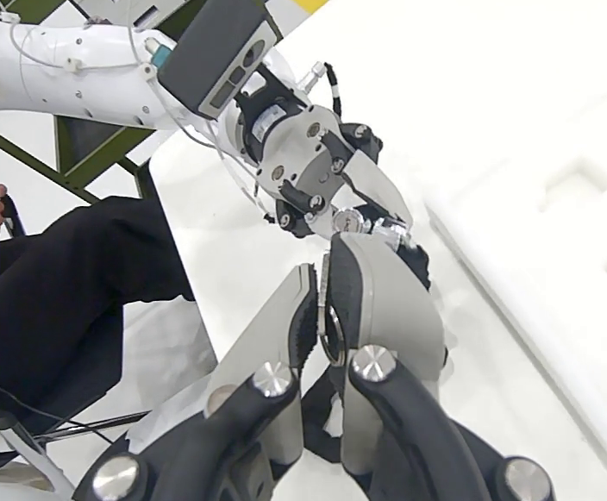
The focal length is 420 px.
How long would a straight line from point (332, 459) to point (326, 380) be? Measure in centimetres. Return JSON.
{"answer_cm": 6.8}
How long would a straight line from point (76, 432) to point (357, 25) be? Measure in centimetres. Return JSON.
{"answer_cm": 92.0}
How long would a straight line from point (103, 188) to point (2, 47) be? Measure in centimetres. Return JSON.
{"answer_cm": 161.2}
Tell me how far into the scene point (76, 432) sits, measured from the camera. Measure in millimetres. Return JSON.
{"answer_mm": 853}
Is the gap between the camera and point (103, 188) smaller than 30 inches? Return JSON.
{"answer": false}
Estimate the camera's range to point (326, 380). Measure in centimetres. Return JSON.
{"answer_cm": 37.7}
